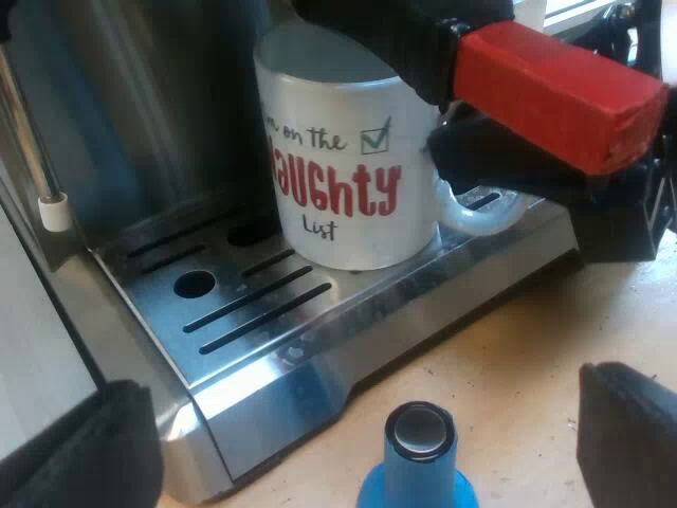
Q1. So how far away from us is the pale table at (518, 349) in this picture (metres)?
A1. 0.334 metres

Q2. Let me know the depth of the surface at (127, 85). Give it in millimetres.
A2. 289 millimetres

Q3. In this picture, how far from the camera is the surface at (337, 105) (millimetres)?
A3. 248 millimetres

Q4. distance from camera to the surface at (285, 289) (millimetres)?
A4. 296 millimetres

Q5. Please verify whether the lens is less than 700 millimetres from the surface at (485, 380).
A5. yes

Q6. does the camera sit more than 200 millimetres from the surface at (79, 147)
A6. yes

